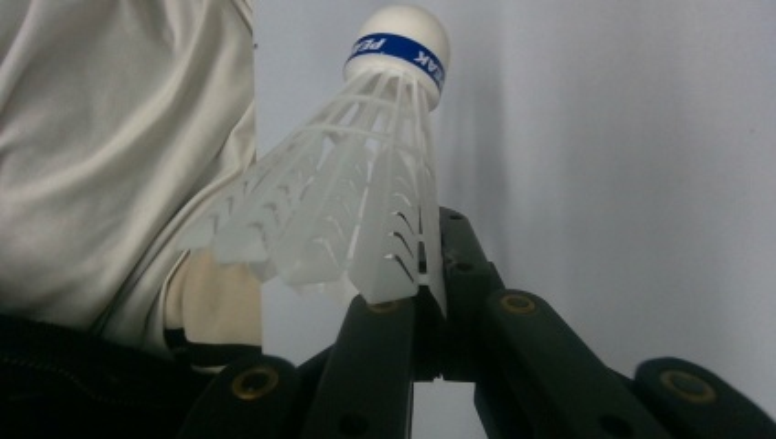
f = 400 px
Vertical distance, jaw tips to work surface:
6.9 cm
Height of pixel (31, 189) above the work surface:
1.6 cm
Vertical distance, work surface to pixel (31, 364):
1.8 cm
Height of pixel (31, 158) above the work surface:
1.8 cm
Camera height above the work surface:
18.1 cm
